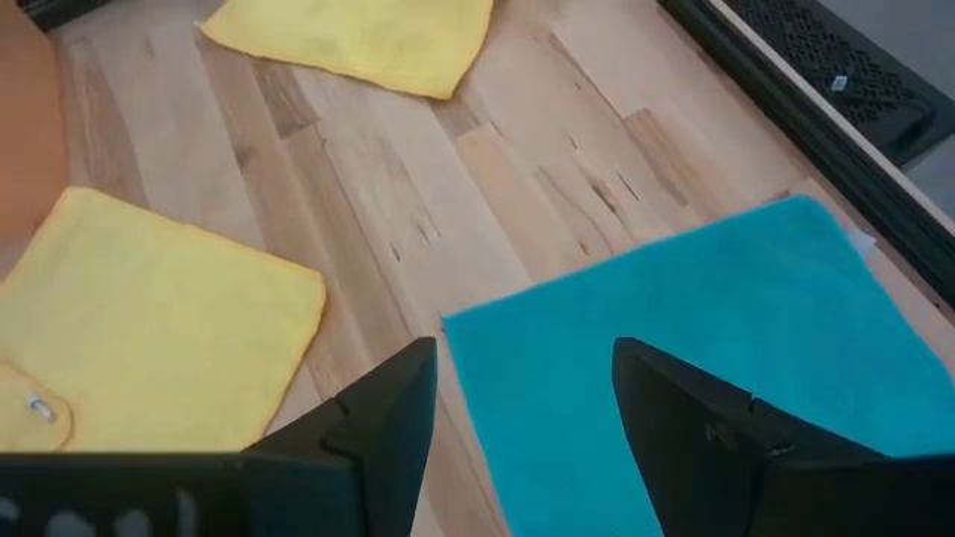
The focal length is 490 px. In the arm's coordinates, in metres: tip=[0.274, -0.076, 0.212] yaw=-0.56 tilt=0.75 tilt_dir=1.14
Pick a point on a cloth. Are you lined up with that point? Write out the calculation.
Cloth: pixel (403, 44)
Where the gripper would land if lowered straight down: (538, 427)
Offset right in the image: about -0.109 m
Offset up in the image: about 0.342 m
Image right, in the arm's axes = (cos(yaw), sin(yaw)) = (cos(-0.56), sin(-0.56)) = (0.847, -0.531)
Image up, in the arm's axes = (-sin(yaw), cos(yaw)) = (0.531, 0.847)
Move = offset right * image right + offset up * image up = -0.109 * (0.847, -0.531) + 0.342 * (0.531, 0.847) = (0.089, 0.348) m
New position = tip + move = (0.274, -0.076) + (0.089, 0.348) = (0.363, 0.272) m
Distance to move = sqrt(0.089^2 + 0.348^2) = 0.359 m
Lined up (within 0.02 m)? 0.359 >= 0.02, so no
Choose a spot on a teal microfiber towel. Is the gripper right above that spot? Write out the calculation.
Teal microfiber towel: pixel (751, 296)
Where the gripper would land if lowered straight down: (538, 427)
Offset right in the image: about 0.147 m
Offset up in the image: about 0.084 m
Image right, in the arm's axes = (cos(yaw), sin(yaw)) = (cos(-0.56), sin(-0.56)) = (0.847, -0.531)
Image up, in the arm's axes = (-sin(yaw), cos(yaw)) = (0.531, 0.847)
Move = offset right * image right + offset up * image up = 0.147 * (0.847, -0.531) + 0.084 * (0.531, 0.847) = (0.169, -0.007) m
New position = tip + move = (0.274, -0.076) + (0.169, -0.007) = (0.443, -0.083) m
Distance to move = sqrt(0.169^2 + (-0.007)^2) = 0.169 m
Lined up (within 0.02 m)? 0.169 >= 0.02, so no
